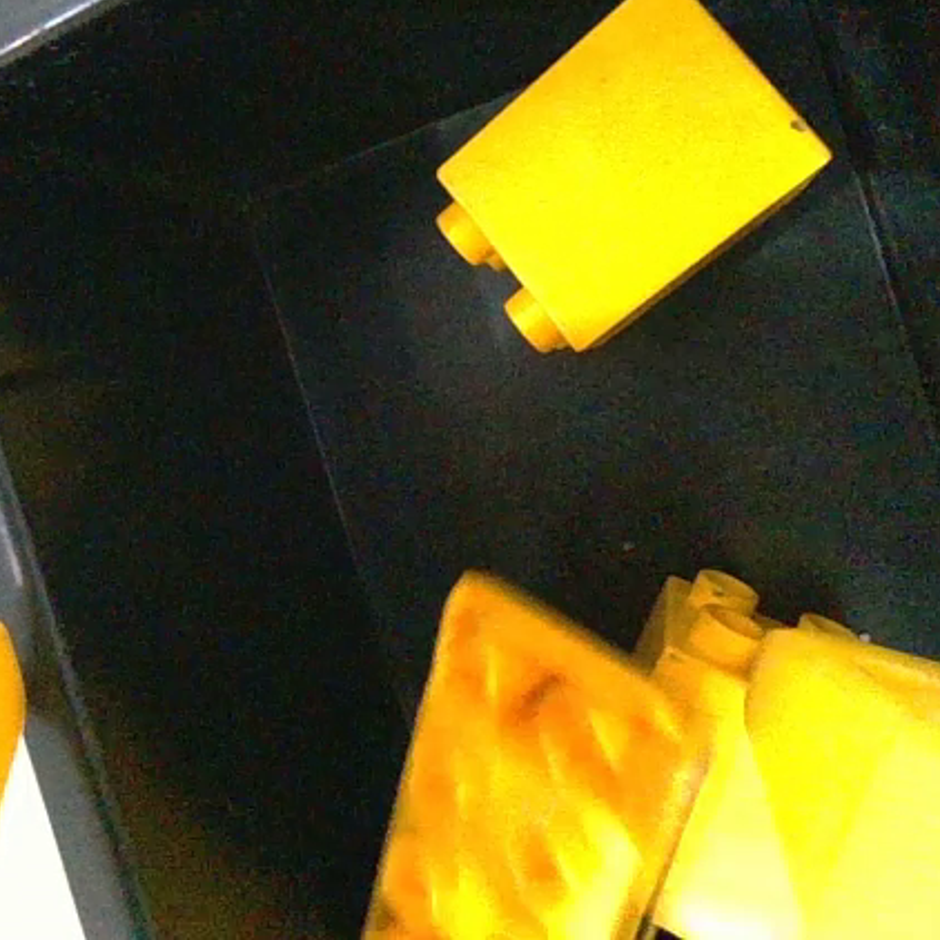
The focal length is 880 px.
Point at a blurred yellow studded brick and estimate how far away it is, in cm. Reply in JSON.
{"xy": [535, 782], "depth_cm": 11.4}
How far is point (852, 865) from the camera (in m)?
0.07
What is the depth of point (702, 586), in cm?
13.2
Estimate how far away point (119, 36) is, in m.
0.09
